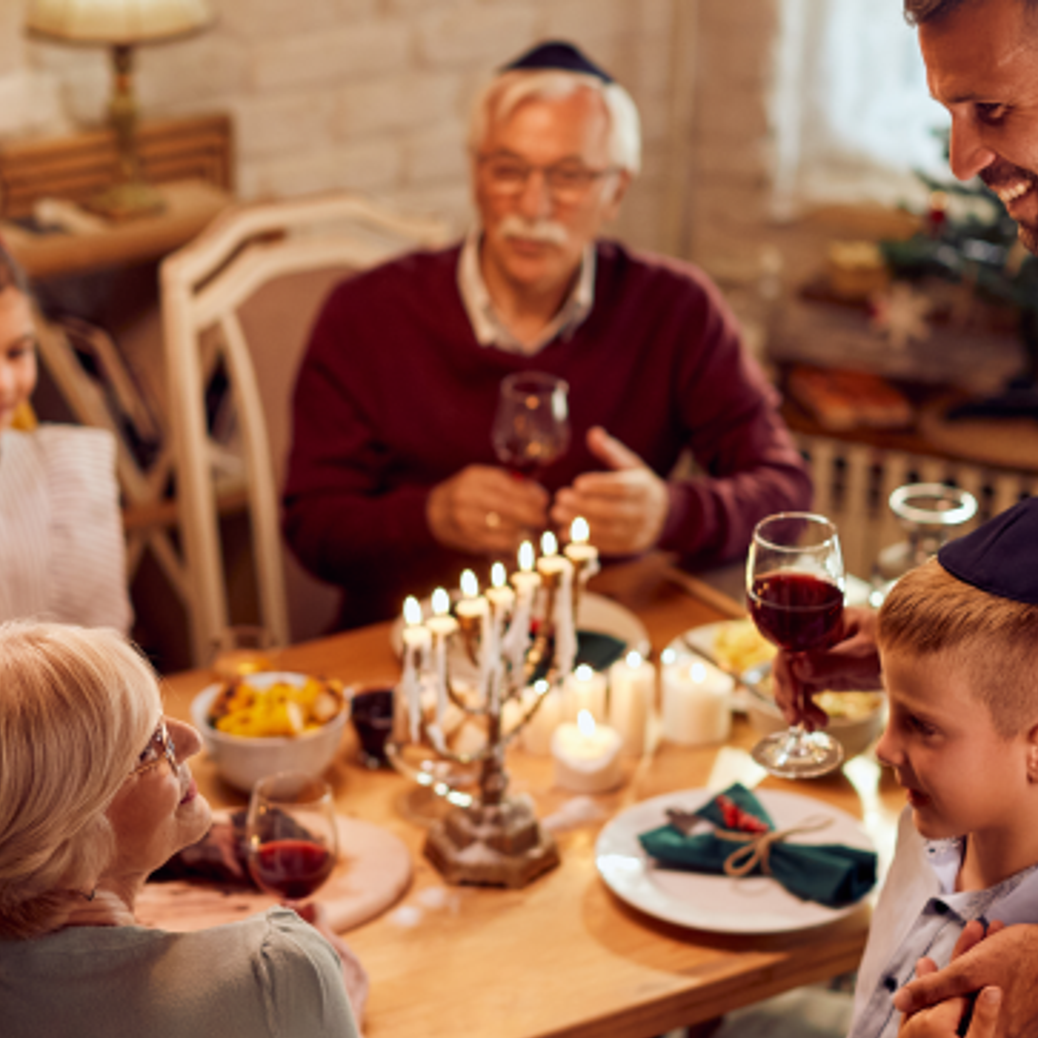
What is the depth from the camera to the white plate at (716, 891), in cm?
195.4
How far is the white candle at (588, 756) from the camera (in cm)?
216.6
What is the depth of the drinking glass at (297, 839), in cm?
180.8
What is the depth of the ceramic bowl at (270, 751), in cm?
215.0
